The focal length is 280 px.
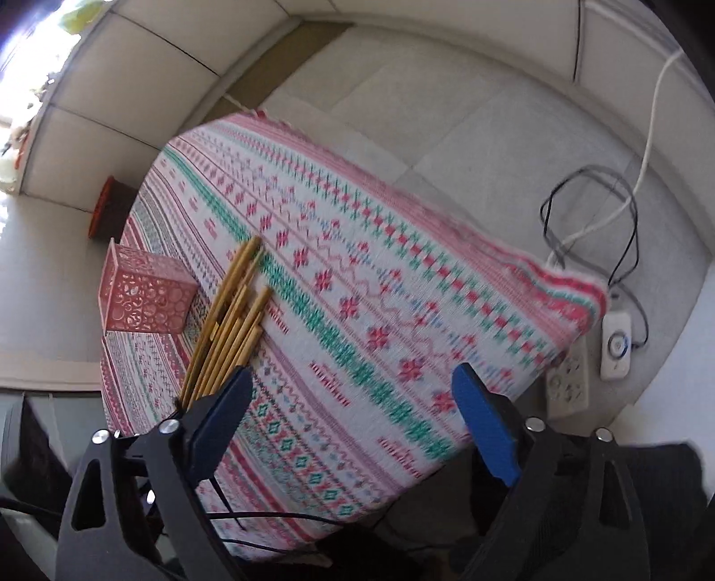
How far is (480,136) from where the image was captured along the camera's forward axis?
39.9 centimetres

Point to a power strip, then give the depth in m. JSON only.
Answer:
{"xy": [568, 380], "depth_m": 0.272}

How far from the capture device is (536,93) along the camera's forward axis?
34.6 centimetres

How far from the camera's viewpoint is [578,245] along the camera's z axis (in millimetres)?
310

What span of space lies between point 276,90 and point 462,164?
2.173 feet

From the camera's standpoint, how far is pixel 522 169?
0.365 metres

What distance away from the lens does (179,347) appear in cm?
27.6

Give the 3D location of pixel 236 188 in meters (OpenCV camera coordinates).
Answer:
(-0.124, -0.114, 0.258)

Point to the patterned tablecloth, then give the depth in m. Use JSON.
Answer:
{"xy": [380, 291], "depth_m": 0.175}

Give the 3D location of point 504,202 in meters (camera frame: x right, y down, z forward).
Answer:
(0.244, -0.150, 0.377)

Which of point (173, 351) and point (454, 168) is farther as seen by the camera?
point (454, 168)

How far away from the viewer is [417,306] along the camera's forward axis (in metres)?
0.163

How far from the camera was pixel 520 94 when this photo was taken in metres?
0.362

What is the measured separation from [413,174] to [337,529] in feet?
1.684

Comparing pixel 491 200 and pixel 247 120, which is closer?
pixel 247 120

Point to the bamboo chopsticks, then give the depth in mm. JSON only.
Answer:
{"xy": [233, 313], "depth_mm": 225}

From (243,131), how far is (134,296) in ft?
0.743

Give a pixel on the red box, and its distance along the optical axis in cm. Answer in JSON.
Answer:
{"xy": [143, 294], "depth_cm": 21.1}

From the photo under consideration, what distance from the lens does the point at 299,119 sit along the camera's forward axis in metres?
0.600

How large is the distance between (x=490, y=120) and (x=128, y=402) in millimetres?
871

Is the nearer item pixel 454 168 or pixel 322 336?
pixel 322 336
